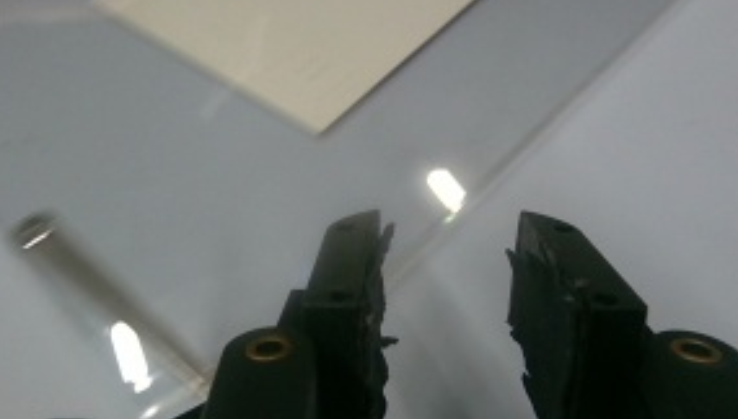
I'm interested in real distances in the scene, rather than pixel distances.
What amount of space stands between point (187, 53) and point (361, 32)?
66mm

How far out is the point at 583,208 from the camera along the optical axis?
159 millimetres

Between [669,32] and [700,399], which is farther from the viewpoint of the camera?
[669,32]

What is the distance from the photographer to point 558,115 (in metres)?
0.181

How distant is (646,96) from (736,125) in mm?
28

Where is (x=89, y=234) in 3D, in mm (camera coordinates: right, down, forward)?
(-84, 8, 172)

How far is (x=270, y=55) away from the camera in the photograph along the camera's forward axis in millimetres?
212

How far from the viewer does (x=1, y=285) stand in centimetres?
16.4

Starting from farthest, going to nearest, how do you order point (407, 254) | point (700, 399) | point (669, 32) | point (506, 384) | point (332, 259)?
point (669, 32) → point (407, 254) → point (506, 384) → point (332, 259) → point (700, 399)

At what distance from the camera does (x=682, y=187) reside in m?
0.160

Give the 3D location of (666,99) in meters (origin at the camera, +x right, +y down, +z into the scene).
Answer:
(0.097, -0.036, 0.180)

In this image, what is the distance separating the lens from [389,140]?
181mm

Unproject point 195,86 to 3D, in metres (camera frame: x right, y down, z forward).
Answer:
(-0.062, -0.044, 0.206)

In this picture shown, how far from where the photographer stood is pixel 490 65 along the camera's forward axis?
0.197 meters

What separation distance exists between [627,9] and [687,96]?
0.159 feet

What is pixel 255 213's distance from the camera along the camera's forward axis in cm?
16.9

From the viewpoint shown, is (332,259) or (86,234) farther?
(86,234)

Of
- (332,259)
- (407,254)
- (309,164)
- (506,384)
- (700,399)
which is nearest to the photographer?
(700,399)

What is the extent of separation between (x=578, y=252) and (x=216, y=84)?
0.517 ft

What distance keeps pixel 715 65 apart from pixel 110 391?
0.690 ft

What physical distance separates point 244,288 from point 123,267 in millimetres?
38

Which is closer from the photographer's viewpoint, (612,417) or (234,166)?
(612,417)

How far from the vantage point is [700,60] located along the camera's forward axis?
18.9 centimetres
